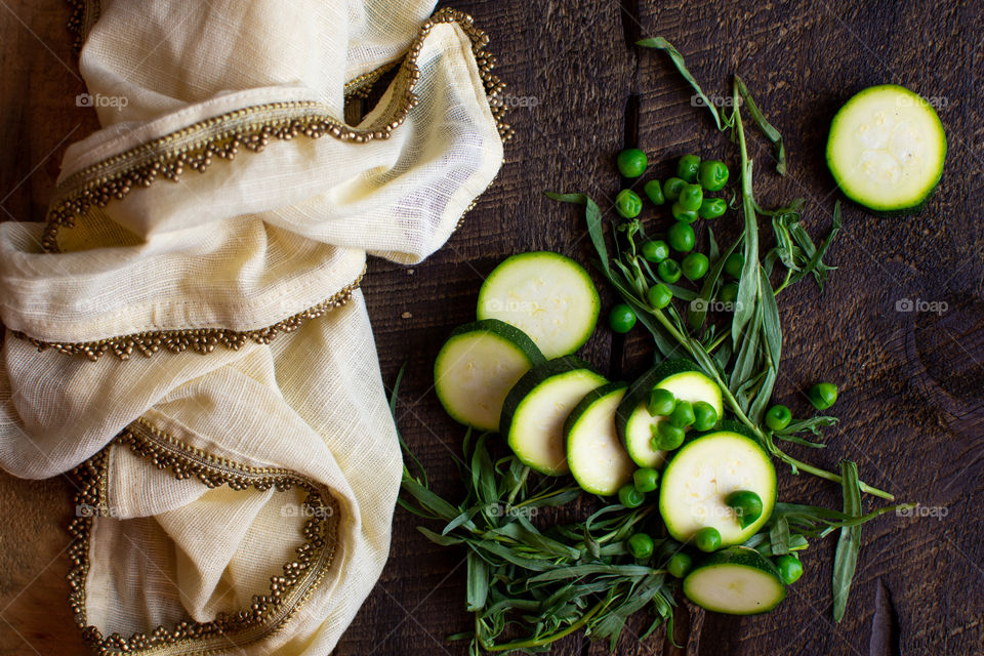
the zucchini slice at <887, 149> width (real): 0.046 m.
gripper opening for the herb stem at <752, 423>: 0.003 m.
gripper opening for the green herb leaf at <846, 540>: 0.008 m.
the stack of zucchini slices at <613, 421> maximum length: 0.146 m.
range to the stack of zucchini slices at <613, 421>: 0.299 m.
